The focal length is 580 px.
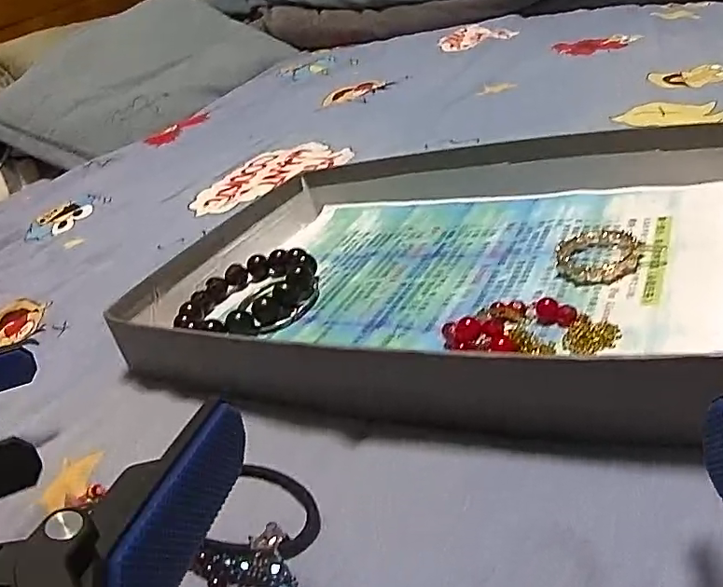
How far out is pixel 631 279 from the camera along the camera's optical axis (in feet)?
0.726

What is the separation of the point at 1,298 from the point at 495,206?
1.542ft

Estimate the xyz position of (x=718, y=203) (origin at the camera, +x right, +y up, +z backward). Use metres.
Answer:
(0.175, 0.043, -0.241)

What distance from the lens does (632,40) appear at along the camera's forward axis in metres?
0.659

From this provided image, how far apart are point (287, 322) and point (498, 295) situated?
4.10 inches

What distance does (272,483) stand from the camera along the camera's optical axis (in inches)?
7.46

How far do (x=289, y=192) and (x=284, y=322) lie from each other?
0.480ft

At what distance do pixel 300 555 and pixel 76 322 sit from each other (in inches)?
11.85

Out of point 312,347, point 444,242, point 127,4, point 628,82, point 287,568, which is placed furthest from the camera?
point 127,4

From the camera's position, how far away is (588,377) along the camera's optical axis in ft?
0.461

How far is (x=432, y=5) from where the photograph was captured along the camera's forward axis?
1.139 metres

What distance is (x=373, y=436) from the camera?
0.633 ft

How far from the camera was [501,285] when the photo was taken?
0.830 feet

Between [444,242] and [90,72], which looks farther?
[90,72]

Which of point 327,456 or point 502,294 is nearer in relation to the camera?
point 327,456

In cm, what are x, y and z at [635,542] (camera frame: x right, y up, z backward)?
(6.6, -6.5, -12.4)

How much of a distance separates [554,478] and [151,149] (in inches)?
30.63

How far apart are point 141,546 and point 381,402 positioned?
4.81 inches

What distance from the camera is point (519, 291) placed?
245mm

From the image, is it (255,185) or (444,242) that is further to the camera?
(255,185)

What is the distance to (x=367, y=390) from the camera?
0.190m

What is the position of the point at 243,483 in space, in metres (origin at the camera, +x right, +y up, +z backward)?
(-0.044, -0.067, -0.195)

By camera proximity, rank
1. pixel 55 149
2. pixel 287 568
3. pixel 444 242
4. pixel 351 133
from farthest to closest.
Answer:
pixel 55 149 > pixel 351 133 > pixel 444 242 > pixel 287 568
